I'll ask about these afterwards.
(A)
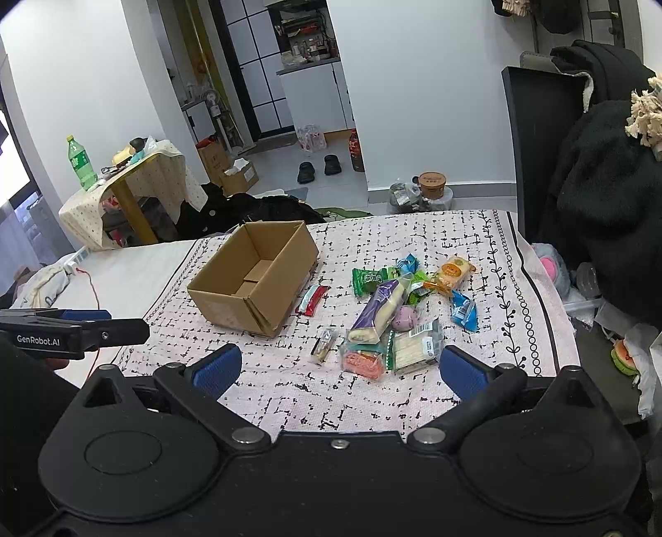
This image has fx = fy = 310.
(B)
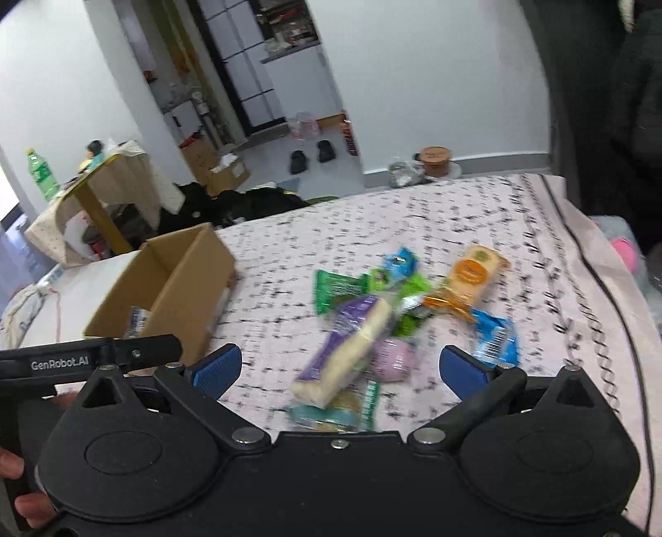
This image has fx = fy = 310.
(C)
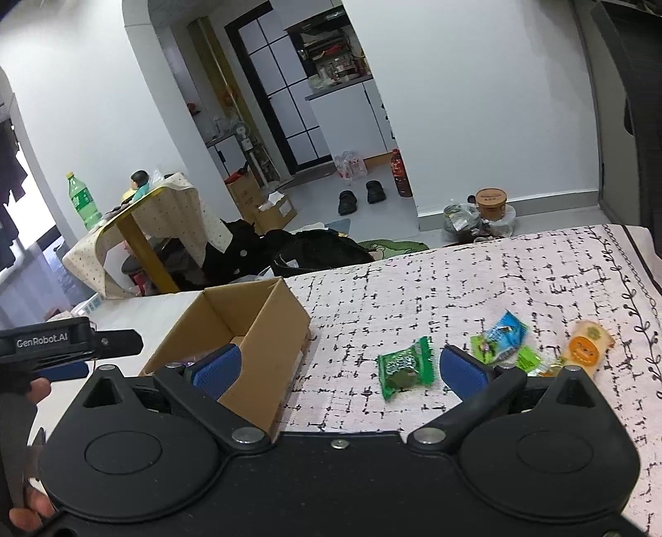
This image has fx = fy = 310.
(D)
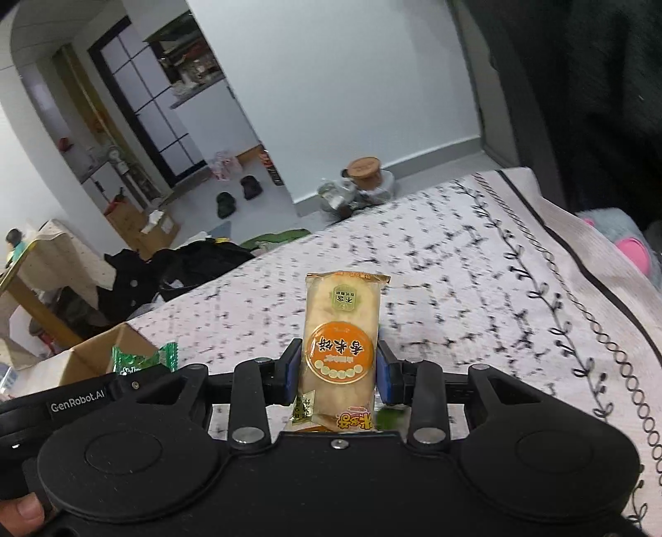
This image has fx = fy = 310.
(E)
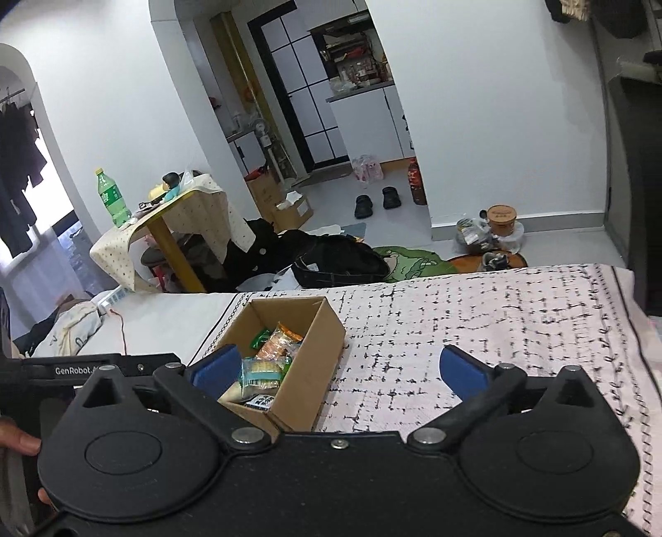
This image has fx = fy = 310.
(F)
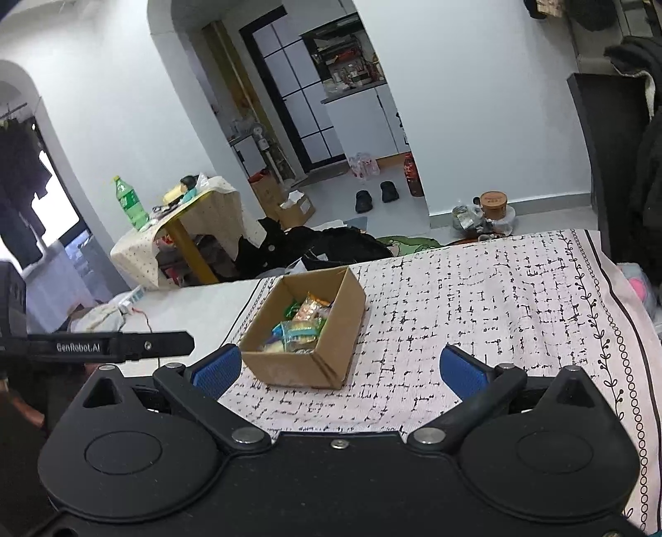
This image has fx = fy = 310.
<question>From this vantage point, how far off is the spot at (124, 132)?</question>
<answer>1.405 m</answer>
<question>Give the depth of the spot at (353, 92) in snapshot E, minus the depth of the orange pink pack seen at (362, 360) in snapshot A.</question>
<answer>1.839 m</answer>
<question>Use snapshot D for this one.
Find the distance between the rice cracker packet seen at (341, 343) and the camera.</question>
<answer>0.128 m</answer>
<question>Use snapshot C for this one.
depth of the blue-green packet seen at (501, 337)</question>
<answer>0.264 m</answer>
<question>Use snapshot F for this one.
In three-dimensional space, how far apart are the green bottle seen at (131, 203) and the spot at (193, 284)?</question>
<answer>0.716 m</answer>
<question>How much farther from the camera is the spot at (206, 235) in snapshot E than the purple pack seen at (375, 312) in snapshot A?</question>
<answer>0.974 m</answer>
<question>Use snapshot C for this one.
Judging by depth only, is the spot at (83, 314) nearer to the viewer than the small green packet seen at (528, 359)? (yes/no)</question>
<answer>no</answer>
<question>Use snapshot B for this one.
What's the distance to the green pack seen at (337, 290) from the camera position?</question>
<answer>0.315 m</answer>
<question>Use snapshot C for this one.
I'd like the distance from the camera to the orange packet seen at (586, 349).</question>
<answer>0.192 m</answer>
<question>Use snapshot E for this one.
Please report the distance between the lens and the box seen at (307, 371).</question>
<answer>0.384 m</answer>
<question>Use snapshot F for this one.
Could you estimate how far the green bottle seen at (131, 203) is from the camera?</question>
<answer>0.995 m</answer>
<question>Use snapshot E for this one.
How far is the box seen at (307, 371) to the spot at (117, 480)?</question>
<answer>0.362 m</answer>
